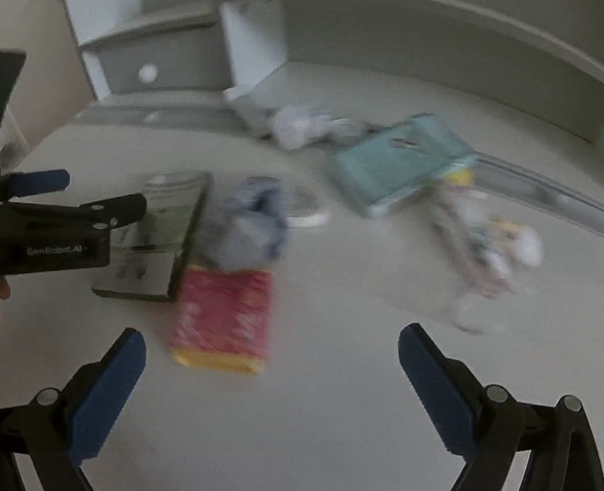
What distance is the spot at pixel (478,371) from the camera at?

125 mm

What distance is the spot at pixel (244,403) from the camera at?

119 mm

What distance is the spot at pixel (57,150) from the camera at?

299 mm

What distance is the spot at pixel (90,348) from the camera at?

131 mm

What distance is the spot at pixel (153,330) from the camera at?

141 mm

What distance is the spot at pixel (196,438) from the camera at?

107 mm

